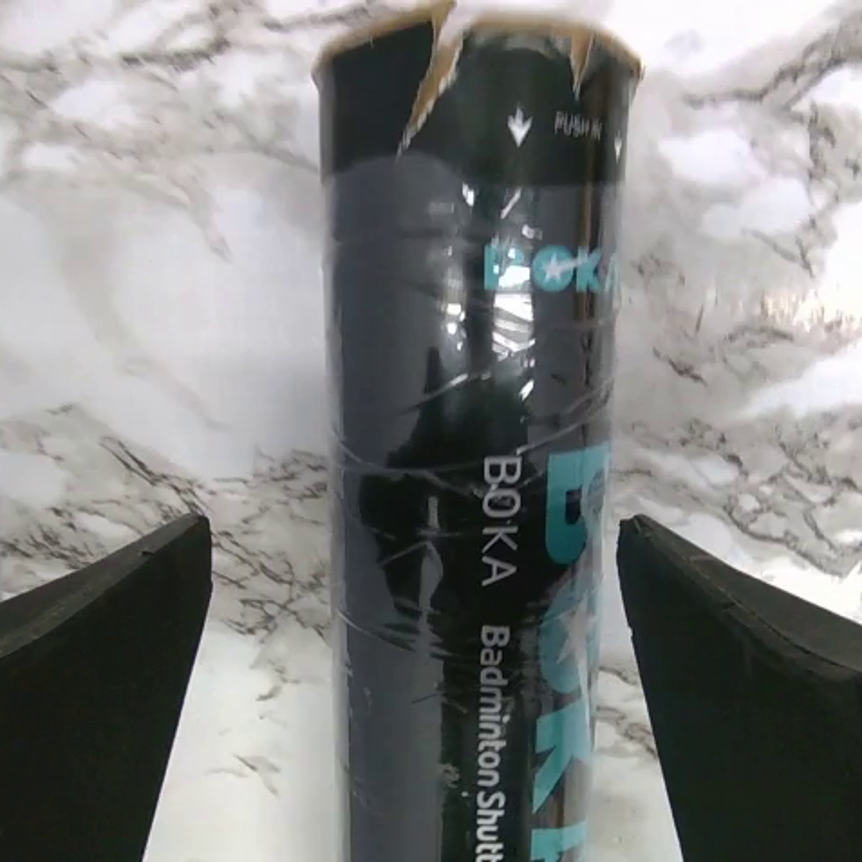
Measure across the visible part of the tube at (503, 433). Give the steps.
True span ≈ 5.8 cm
Edges: (333, 433), (611, 433)
Span in the image = 611 - 333 = 278 px
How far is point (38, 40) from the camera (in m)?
0.19
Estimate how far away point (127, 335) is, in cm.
20.7
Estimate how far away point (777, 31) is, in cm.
17.3
